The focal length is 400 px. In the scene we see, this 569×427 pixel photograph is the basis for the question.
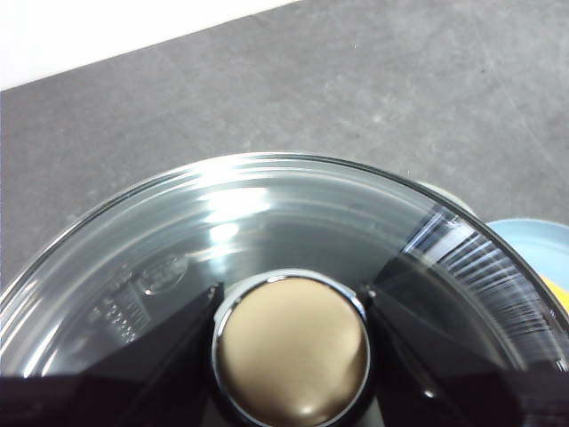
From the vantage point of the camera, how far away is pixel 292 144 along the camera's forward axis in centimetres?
43.9

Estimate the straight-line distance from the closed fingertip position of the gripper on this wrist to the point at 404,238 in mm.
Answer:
66

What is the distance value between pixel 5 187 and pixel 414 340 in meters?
0.429

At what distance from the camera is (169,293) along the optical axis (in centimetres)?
17.4

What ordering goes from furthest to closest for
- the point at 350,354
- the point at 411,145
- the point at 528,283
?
the point at 411,145
the point at 528,283
the point at 350,354

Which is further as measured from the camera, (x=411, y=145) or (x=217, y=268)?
(x=411, y=145)

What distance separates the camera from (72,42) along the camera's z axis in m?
0.491

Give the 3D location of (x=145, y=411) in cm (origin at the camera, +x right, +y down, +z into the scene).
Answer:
(-2.7, 3.6, 7.4)

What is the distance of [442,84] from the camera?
1.690ft

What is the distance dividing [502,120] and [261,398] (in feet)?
1.584

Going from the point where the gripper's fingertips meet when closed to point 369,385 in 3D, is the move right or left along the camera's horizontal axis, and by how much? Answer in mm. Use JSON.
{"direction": "right", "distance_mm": 19}

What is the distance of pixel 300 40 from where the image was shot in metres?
0.569

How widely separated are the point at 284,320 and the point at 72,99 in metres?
0.479

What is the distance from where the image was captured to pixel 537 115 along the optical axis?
18.97 inches

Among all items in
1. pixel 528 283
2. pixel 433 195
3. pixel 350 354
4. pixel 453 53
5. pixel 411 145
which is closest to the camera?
pixel 350 354

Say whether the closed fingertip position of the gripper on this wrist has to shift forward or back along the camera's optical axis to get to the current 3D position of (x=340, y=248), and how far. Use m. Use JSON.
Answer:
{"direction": "forward", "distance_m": 0.047}

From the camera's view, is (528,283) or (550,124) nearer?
(528,283)

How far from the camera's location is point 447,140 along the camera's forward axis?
451 mm

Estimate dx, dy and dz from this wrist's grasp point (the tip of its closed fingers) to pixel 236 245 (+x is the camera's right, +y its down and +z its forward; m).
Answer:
(-0.025, -0.013, 0.050)

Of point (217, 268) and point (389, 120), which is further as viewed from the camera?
point (389, 120)

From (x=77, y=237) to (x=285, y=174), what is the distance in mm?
91

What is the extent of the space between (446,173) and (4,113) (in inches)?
19.37

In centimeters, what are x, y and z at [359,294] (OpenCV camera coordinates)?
(2.1, 2.4, 12.2)

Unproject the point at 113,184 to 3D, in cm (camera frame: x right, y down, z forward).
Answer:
(-17.3, -2.9, 39.3)

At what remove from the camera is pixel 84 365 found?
6.18 inches

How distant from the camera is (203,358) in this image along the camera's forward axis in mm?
105

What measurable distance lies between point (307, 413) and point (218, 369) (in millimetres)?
23
